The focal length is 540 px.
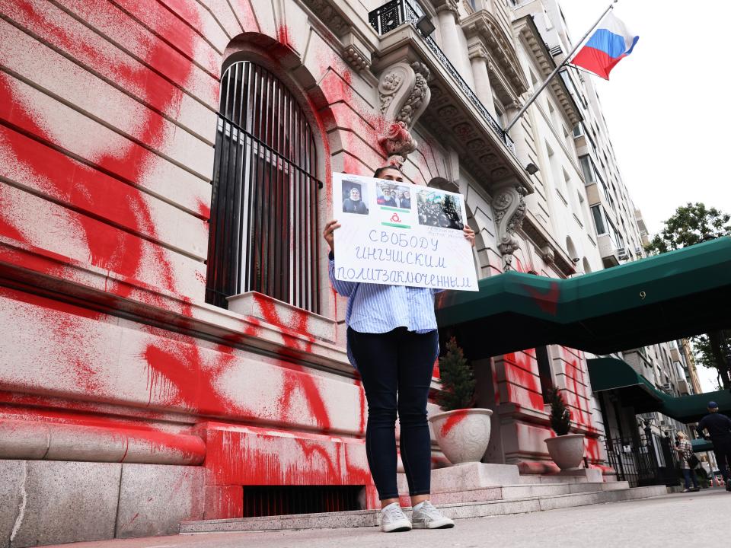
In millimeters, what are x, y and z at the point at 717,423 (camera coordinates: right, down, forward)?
(6343, 2695, 9750)

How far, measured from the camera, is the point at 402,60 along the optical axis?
9234 millimetres

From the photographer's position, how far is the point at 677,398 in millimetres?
24578

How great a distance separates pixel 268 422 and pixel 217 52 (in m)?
4.17

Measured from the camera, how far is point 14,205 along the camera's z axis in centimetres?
383

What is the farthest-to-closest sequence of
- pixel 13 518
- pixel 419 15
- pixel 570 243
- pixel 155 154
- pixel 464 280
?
1. pixel 570 243
2. pixel 419 15
3. pixel 155 154
4. pixel 464 280
5. pixel 13 518

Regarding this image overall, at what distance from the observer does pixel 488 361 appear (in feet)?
37.6

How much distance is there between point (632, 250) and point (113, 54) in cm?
4622

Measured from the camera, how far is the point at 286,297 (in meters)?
6.77

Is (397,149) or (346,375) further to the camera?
(397,149)

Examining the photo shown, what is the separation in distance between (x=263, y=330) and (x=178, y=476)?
1.66m

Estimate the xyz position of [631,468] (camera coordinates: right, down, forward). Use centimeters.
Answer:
(934, 683, 1900)

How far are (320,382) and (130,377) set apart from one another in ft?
7.56

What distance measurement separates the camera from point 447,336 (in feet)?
30.7

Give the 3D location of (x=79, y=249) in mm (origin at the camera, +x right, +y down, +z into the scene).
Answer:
(-2197, -190, 4160)

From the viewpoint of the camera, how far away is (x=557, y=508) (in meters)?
5.46

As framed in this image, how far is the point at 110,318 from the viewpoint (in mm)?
4090

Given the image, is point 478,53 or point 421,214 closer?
point 421,214

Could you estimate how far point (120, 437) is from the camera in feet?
12.2

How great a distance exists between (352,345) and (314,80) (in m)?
5.53

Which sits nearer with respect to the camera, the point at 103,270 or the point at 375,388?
the point at 375,388

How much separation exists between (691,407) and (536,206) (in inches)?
534

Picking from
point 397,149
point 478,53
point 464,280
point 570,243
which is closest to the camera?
point 464,280
